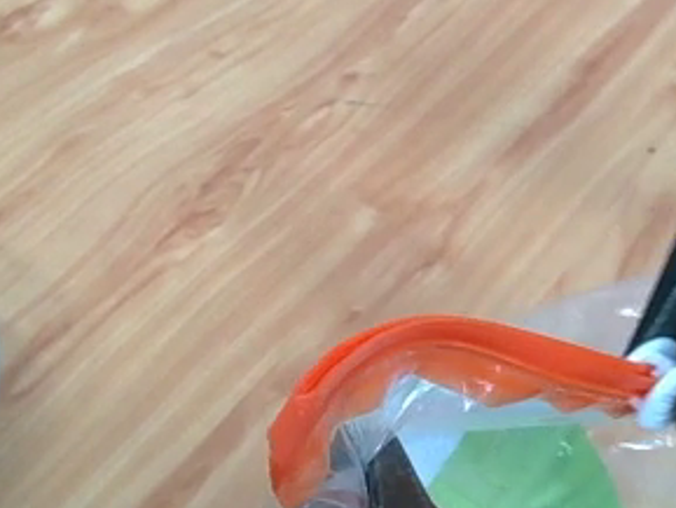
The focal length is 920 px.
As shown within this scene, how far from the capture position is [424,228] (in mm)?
504

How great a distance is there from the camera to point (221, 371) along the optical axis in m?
0.43

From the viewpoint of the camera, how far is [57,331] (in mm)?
443

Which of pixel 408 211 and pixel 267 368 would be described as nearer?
pixel 267 368

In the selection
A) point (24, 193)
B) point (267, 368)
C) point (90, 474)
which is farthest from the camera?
point (24, 193)

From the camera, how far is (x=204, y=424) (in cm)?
41.6

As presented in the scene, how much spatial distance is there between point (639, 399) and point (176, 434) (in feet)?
0.96

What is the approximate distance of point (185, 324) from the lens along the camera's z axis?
0.45 metres

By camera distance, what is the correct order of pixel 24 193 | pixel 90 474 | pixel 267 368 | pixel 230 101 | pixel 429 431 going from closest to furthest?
pixel 429 431 < pixel 90 474 < pixel 267 368 < pixel 24 193 < pixel 230 101

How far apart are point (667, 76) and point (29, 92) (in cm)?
40.3

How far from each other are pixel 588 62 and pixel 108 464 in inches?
15.86

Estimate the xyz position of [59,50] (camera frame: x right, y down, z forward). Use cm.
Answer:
(-16.9, -12.2, 57.1)

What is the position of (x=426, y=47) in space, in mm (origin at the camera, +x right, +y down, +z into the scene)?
(58, -132, 603)

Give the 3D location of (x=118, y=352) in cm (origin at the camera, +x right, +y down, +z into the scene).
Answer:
(-10.5, 4.7, 43.7)

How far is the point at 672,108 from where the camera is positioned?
58.6 centimetres

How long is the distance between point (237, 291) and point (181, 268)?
3.2 cm

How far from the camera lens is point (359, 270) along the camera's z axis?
1.580 feet

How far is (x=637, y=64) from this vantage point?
2.011ft

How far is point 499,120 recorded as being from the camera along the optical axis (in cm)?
56.5

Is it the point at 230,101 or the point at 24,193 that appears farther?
the point at 230,101

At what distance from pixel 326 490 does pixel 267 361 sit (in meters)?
0.33

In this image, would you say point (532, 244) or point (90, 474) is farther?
point (532, 244)

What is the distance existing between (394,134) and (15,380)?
0.26 meters
